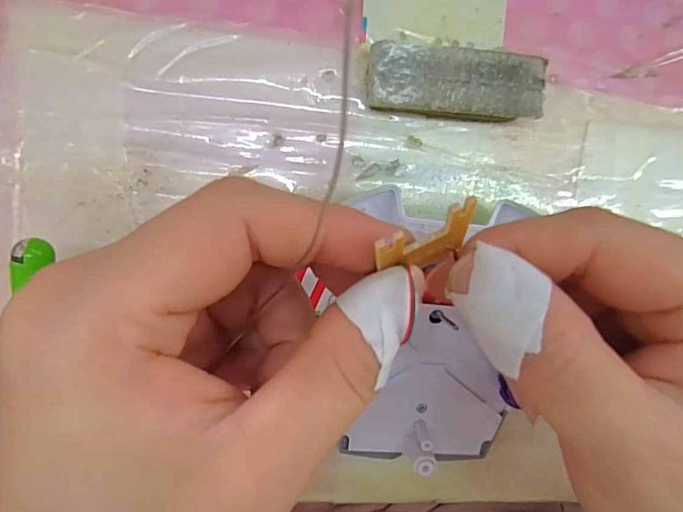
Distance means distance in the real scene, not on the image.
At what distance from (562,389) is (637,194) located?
0.469 feet

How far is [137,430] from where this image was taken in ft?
0.27

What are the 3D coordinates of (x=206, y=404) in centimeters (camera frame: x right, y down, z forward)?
(-2.6, 2.9, 9.2)

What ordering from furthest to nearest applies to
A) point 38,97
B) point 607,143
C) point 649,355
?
point 607,143 → point 38,97 → point 649,355

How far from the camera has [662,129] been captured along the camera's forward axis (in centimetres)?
19.8

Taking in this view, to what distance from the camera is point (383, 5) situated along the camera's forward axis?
7.33 inches

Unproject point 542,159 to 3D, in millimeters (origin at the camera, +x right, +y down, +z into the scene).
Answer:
(86, -41, 197)

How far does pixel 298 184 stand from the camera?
188 mm

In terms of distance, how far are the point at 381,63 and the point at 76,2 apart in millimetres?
114

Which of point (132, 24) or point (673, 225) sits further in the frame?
point (673, 225)

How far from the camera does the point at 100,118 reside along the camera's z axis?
0.584ft

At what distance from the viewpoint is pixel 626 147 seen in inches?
7.74

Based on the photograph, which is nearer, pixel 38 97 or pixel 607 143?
pixel 38 97

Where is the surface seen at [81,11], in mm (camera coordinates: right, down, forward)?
(-95, -89, 177)

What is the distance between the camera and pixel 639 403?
9.6cm

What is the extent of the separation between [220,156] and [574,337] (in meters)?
0.14

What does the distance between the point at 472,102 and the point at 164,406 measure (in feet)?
0.49

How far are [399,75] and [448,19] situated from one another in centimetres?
3.9

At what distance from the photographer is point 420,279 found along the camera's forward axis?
0.11 metres

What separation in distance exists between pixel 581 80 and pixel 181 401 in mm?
199

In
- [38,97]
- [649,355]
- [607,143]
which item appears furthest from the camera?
[607,143]

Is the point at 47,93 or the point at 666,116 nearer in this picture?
the point at 47,93

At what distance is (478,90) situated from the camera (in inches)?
6.97
